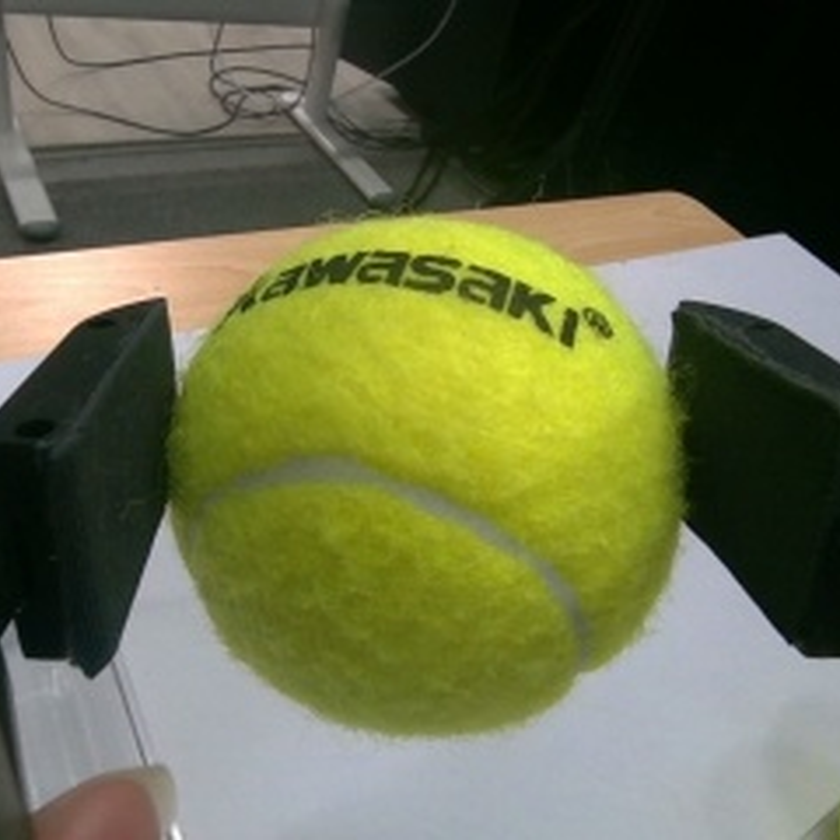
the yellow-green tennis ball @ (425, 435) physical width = 54mm
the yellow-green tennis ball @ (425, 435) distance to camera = 66mm
